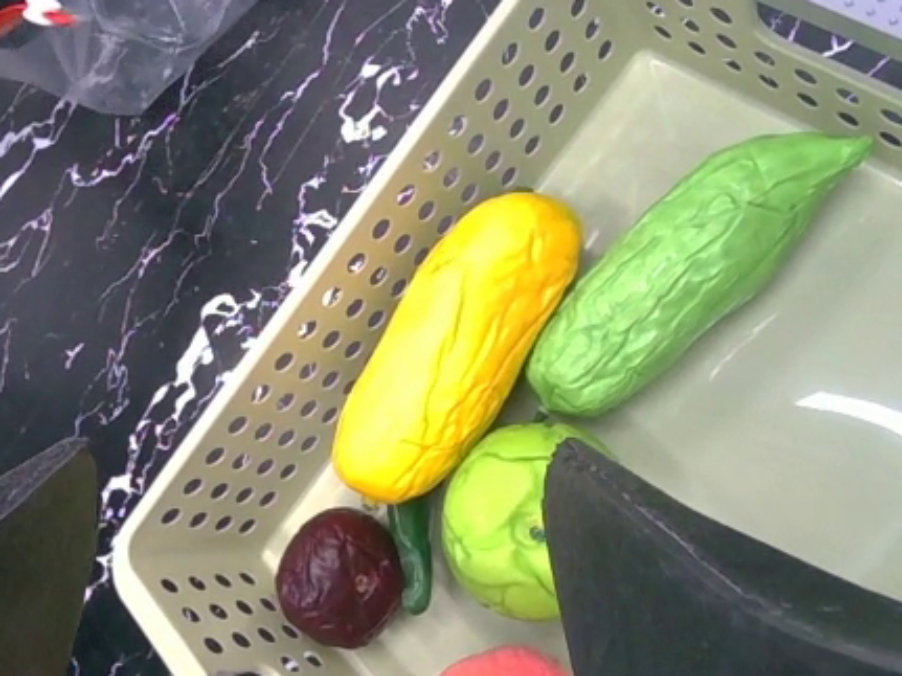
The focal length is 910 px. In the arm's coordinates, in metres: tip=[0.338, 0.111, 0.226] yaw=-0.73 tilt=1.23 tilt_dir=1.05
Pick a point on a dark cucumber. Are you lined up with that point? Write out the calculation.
Dark cucumber: at (404, 515)
Going straight down, the gripper lands at: (615, 538)
Error right in the image ≈ -0.067 m
Error up in the image ≈ 0.009 m
Image right, in the arm's axes = (cos(yaw), sin(yaw)) = (cos(-0.73), sin(-0.73)) = (0.745, -0.667)
Image up, in the arm's axes = (-sin(yaw), cos(yaw)) = (0.667, 0.745)
Move = error right · image right + error up · image up = -0.067 · (0.745, -0.667) + 0.009 · (0.667, 0.745) = (-0.044, 0.051) m
Goal = tip + move = (0.338, 0.111) + (-0.044, 0.051) = (0.294, 0.162) m
Distance to move = √((-0.044)² + 0.051²) = 0.067 m
Lined up (within 0.02 m)? 0.067 ≥ 0.02, so no
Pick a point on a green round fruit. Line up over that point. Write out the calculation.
Green round fruit: at (492, 517)
Going straight down, the gripper lands at: (615, 538)
Error right in the image ≈ -0.022 m
Error up in the image ≈ 0.004 m
Image right, in the arm's axes = (cos(yaw), sin(yaw)) = (cos(-0.73), sin(-0.73)) = (0.745, -0.667)
Image up, in the arm's axes = (-sin(yaw), cos(yaw)) = (0.667, 0.745)
Move = error right · image right + error up · image up = -0.022 · (0.745, -0.667) + 0.004 · (0.667, 0.745) = (-0.014, 0.018) m
Goal = tip + move = (0.338, 0.111) + (-0.014, 0.018) = (0.324, 0.129) m
Distance to move = √((-0.014)² + 0.018²) = 0.023 m
Lined up before the move (within 0.02 m)? 0.023 ≥ 0.02, so no
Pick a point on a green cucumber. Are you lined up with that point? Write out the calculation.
Green cucumber: at (702, 254)
Going straight down, the gripper lands at: (615, 538)
Error right in the image ≈ 0.046 m
Error up in the image ≈ 0.084 m
Image right, in the arm's axes = (cos(yaw), sin(yaw)) = (cos(-0.73), sin(-0.73)) = (0.745, -0.667)
Image up, in the arm's axes = (-sin(yaw), cos(yaw)) = (0.667, 0.745)
Move = error right · image right + error up · image up = 0.046 · (0.745, -0.667) + 0.084 · (0.667, 0.745) = (0.090, 0.032) m
Goal = tip + move = (0.338, 0.111) + (0.090, 0.032) = (0.428, 0.143) m
Distance to move = √(0.090² + 0.032²) = 0.096 m
Lined up (within 0.02 m)? 0.096 ≥ 0.02, so no
